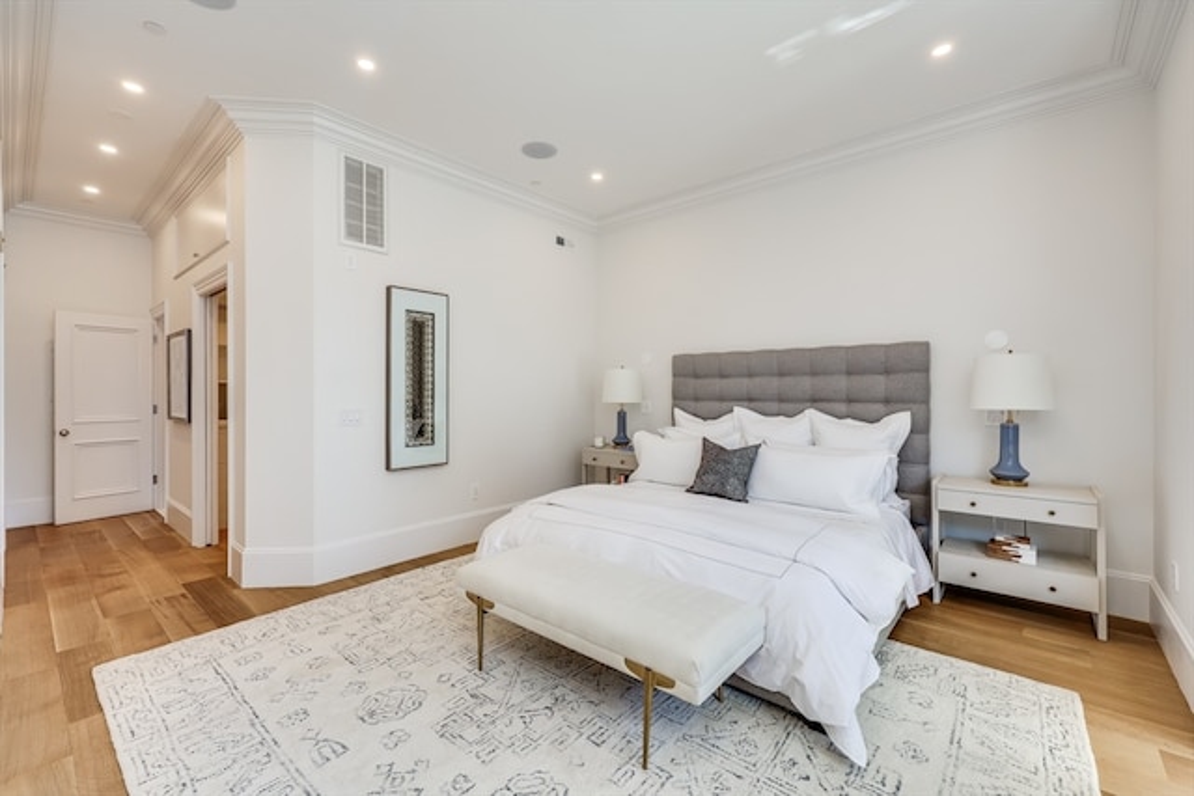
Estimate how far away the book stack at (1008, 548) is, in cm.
299.4
